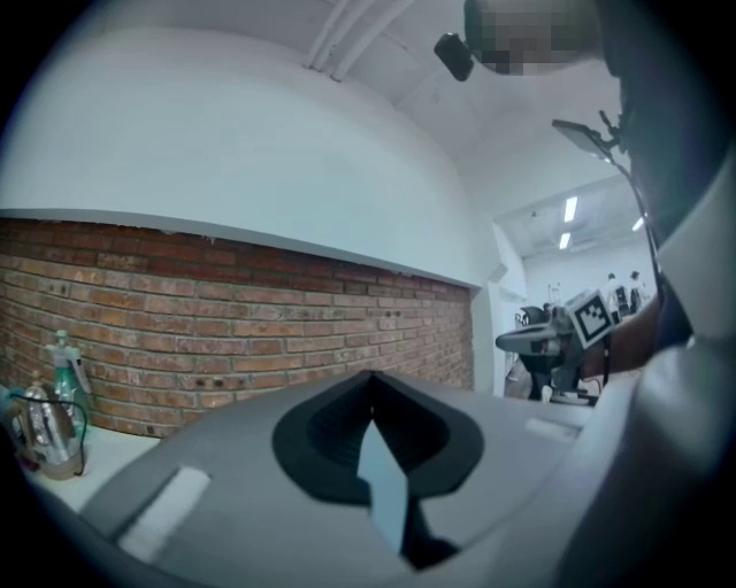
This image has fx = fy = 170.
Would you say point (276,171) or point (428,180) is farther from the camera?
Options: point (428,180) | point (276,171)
point (428,180)
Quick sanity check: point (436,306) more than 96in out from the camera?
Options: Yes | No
No
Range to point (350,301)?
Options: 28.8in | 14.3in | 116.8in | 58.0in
28.8in
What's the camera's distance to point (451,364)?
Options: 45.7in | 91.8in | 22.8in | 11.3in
45.7in
